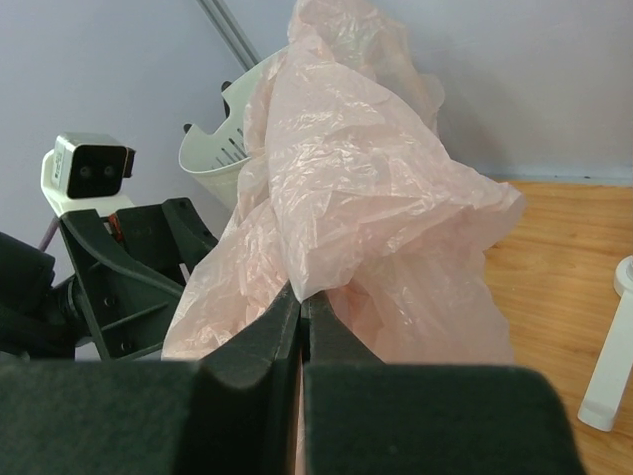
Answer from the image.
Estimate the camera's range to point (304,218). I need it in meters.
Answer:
It's about 0.132 meters away.
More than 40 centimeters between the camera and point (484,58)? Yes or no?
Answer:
Yes.
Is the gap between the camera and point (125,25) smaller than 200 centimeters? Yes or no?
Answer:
Yes.
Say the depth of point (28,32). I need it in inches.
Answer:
About 24.7 inches.
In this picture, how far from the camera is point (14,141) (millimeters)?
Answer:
Its depth is about 635 millimeters.
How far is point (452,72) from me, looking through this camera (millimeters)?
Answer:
648 millimeters or so.
